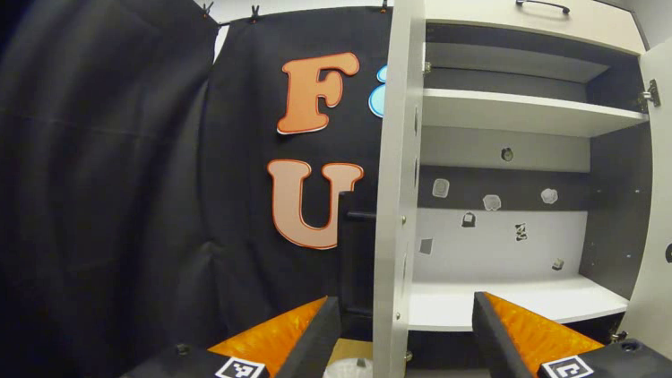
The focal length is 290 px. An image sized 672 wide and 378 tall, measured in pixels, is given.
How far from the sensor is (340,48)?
3.172ft

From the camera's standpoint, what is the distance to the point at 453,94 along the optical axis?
434mm

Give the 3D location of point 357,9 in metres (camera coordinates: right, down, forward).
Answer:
(0.039, -0.840, 0.976)

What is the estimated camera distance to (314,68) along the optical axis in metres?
0.98

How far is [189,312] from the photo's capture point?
0.84 m

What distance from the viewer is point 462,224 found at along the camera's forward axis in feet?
2.15

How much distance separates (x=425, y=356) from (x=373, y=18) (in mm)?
1317

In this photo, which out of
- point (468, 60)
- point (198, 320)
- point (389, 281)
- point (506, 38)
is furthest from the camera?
point (198, 320)

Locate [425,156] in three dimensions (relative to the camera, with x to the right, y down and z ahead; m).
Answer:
(0.216, -0.091, 0.671)

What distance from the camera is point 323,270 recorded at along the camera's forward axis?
3.261ft

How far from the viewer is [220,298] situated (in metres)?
0.97

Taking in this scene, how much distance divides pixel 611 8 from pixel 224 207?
139.9 centimetres

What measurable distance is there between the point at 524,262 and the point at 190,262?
41.27 inches

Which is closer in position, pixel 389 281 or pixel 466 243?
pixel 389 281

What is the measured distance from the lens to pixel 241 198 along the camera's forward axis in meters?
1.05

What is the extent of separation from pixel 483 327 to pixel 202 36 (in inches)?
53.04

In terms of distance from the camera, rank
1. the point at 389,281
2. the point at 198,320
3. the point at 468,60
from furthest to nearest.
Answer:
the point at 198,320 > the point at 468,60 > the point at 389,281

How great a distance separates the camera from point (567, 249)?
1.871ft

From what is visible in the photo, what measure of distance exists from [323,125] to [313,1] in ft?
2.48

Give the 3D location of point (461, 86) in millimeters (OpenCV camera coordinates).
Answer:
(319, -306, 650)

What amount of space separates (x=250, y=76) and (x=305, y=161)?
0.48 m

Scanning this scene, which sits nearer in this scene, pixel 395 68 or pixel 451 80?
pixel 395 68

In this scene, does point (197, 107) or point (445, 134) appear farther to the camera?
point (197, 107)
